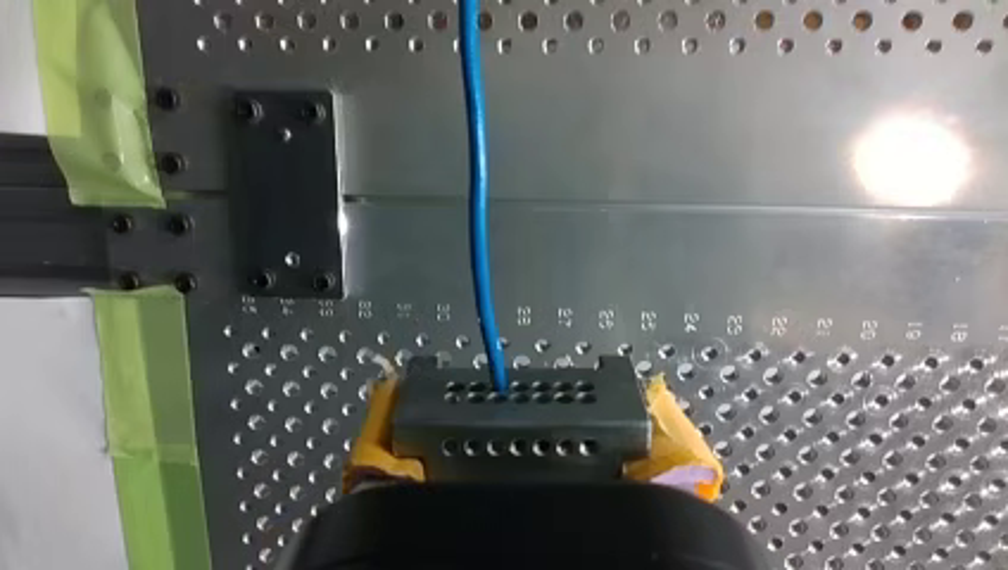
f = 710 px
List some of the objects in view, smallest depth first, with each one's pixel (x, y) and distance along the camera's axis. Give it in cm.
1. green tape strip: [86, 51]; 33.6 cm
2. black metal bracket: [284, 174]; 34.0 cm
3. black metal bracket: [184, 245]; 35.8 cm
4. green tape strip: [141, 336]; 37.4 cm

